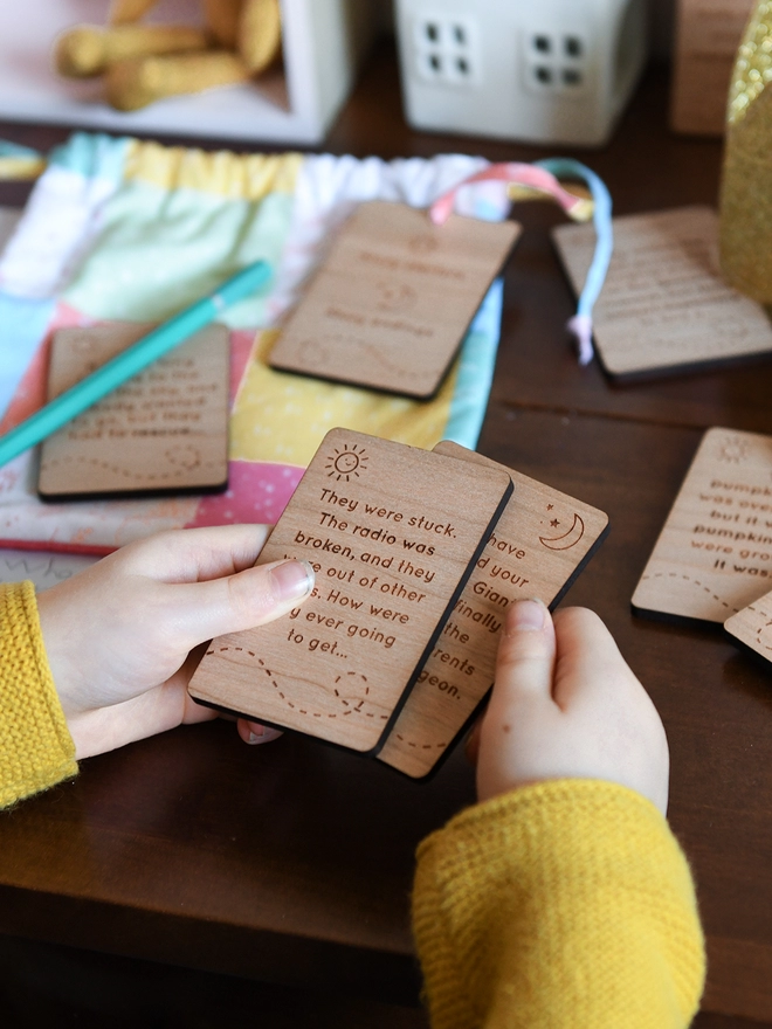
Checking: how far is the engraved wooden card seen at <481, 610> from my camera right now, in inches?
16.1
